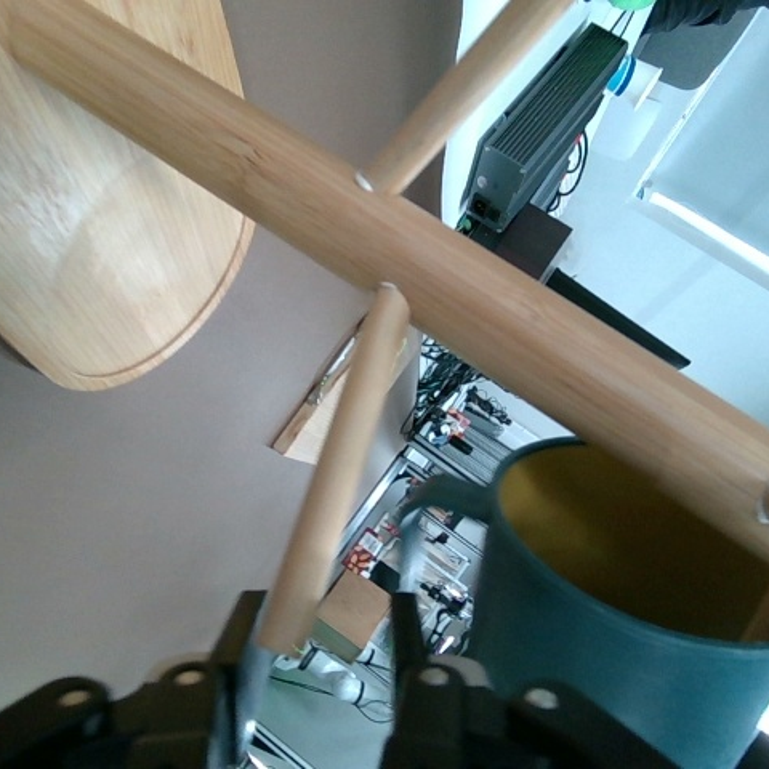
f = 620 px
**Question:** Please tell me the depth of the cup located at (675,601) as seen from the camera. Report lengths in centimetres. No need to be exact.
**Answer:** 17

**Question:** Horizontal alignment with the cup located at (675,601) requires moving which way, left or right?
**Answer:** right

